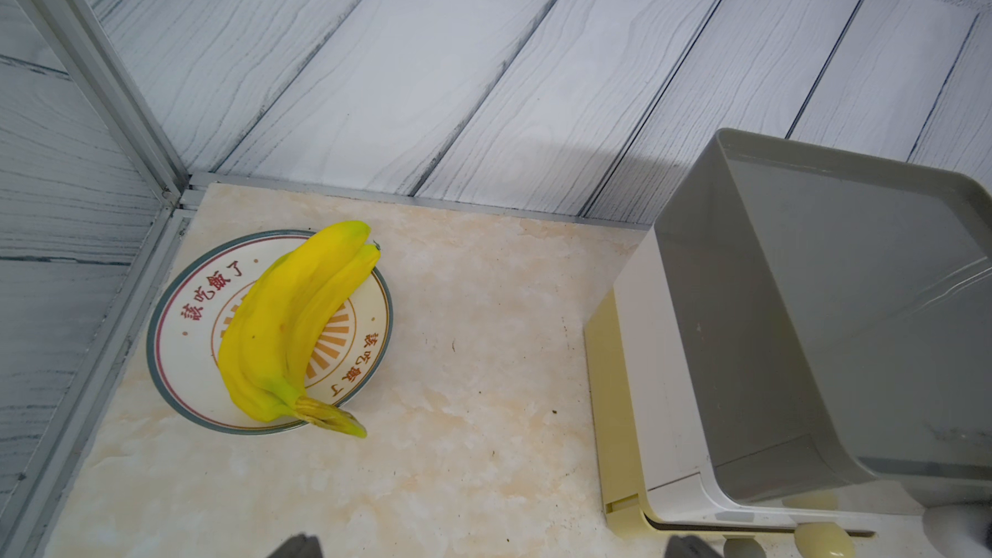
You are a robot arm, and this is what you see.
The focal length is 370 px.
fingertip-to-plate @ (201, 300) distance = 363mm.
